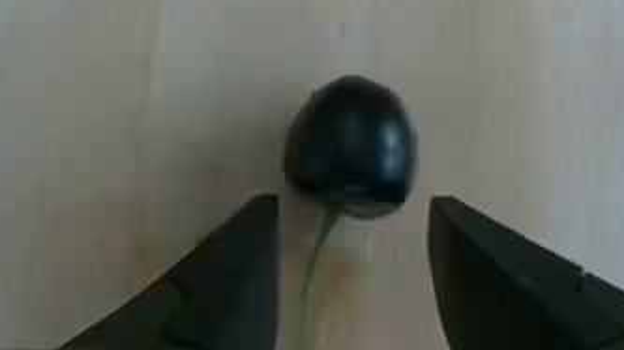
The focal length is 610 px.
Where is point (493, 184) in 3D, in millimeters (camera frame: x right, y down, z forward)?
(38, 2, 130)

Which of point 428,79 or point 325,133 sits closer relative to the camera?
point 325,133

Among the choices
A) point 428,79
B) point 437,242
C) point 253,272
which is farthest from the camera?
point 428,79

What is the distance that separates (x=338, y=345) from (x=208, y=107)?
52mm

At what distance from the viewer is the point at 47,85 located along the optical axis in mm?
110

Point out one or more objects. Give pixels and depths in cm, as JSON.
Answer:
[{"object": "dark cherry", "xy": [353, 143], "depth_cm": 10.4}, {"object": "thin green stem", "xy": [308, 294], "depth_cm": 12.0}]

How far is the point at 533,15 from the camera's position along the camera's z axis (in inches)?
5.27

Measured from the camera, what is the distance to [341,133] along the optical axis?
104 millimetres

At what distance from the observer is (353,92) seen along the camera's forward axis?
0.351 feet

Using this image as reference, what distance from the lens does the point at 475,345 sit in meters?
0.09

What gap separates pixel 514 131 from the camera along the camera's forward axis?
0.431 feet

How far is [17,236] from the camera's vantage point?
0.355 ft

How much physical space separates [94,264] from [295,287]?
0.122 feet

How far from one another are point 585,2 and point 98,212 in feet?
0.38

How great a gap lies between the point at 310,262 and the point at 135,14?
58mm

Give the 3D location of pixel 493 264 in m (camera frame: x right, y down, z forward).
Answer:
(0.024, 0.011, 0.081)

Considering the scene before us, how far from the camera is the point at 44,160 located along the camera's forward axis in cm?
11.0
